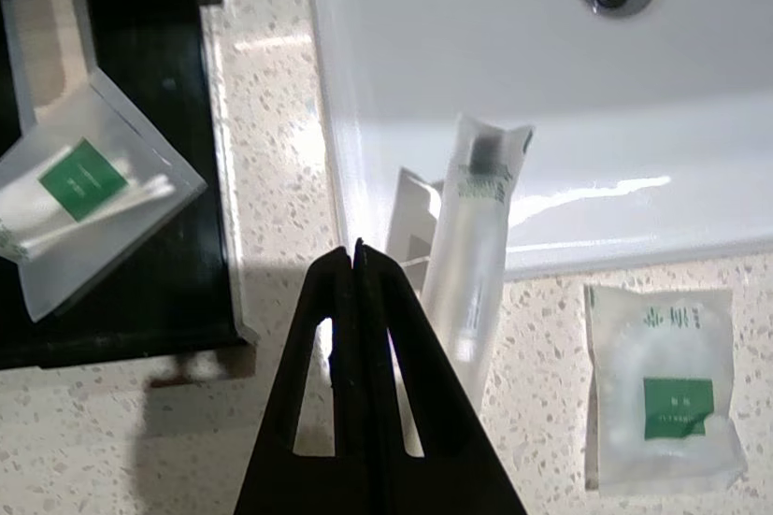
Give an estimate of the distance between the toothbrush and the sachet. Give it in inches. The toothbrush and the sachet are 3.9in apart.
Tell me the actual length of the sachet. Give it in inches. The real-world length of the sachet comes to approximately 3.5in.
